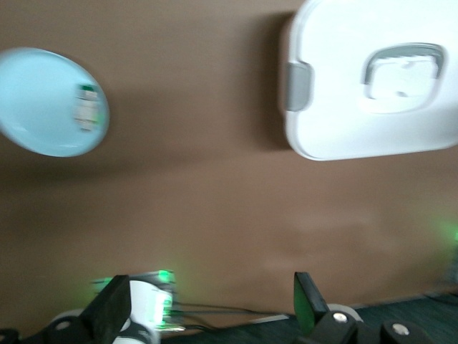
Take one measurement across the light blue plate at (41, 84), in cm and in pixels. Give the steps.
True size ≈ 18.2 cm
Opposite edges: (54, 54), (54, 155)
Size in pixels = 155 - 54 = 101 px
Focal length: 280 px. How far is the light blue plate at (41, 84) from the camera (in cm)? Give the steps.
Depth = focal length × true size / size in pixels = 280 × 18.2 / 101 = 50.5 cm
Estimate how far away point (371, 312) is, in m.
0.881
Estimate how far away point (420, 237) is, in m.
0.775
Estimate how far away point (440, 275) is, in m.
0.865
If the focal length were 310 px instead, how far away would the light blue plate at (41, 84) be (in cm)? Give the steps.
Depth = focal length × true size / size in pixels = 310 × 18.2 / 101 = 55.9 cm
